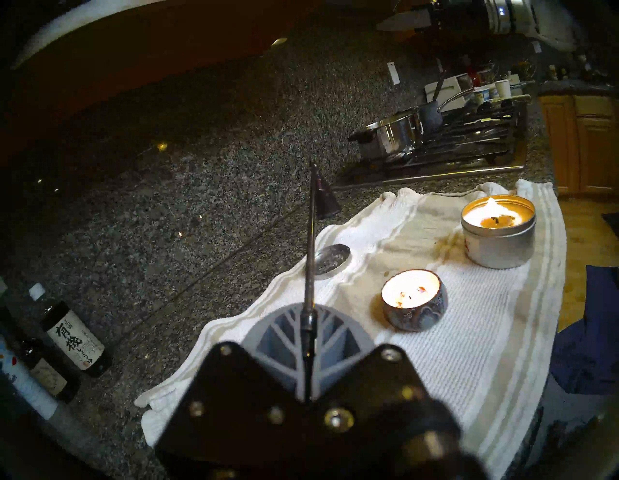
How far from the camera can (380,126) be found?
607 mm

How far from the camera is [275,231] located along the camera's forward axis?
0.641 m

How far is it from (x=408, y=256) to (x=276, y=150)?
52.1 centimetres

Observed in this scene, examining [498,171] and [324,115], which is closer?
[498,171]

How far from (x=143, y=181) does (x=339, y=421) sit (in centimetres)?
58.2

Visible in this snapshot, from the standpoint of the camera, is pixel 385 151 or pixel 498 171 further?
pixel 385 151

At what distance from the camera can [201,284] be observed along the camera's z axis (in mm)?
537

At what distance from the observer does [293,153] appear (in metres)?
0.721

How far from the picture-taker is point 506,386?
136 millimetres

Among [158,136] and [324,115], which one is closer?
[158,136]

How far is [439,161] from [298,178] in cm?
40.4

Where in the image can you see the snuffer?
[309, 255]

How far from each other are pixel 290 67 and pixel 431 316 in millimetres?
804

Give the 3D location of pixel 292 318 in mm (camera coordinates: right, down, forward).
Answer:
(-7, 36, 106)

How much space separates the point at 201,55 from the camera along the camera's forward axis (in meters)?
0.471

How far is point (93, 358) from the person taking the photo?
0.348m

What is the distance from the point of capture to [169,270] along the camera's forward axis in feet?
1.704

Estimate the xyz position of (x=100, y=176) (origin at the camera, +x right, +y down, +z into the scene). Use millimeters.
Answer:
(-426, -132, 413)
